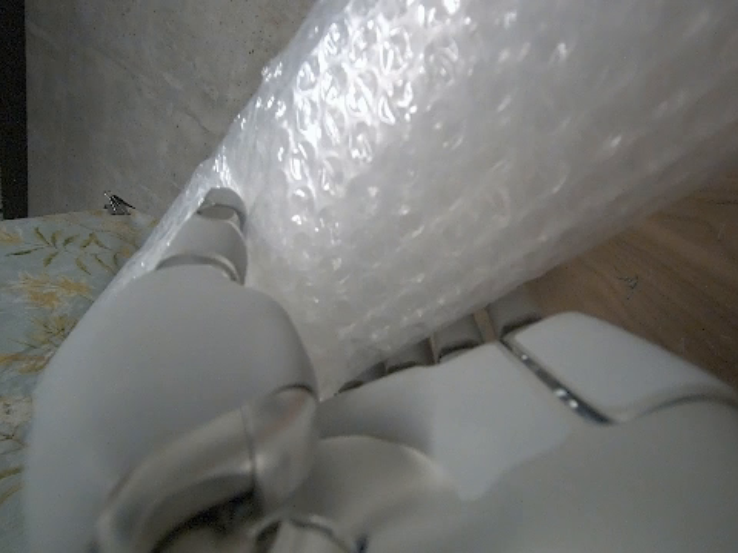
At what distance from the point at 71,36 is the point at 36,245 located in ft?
2.80

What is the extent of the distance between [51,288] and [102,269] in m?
0.10

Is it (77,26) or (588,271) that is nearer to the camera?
(588,271)

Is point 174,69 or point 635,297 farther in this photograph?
point 174,69

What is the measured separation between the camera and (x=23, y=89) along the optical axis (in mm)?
1161

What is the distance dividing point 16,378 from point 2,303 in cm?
14.5

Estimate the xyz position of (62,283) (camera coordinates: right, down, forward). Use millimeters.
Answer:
(-521, 11, 559)

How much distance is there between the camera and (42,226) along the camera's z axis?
2.164 feet

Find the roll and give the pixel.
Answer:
(532, 169)

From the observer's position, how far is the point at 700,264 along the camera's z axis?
0.857ft

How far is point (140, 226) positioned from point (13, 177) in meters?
0.84

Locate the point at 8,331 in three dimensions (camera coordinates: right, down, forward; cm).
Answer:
(-48.9, 6.8, 44.2)

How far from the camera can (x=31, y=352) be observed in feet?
1.42

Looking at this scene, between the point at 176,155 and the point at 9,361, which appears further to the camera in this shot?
the point at 176,155

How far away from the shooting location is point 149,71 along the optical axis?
0.99m

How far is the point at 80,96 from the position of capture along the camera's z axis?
43.19 inches

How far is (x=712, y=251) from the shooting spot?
25.7 centimetres

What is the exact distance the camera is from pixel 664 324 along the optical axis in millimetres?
257
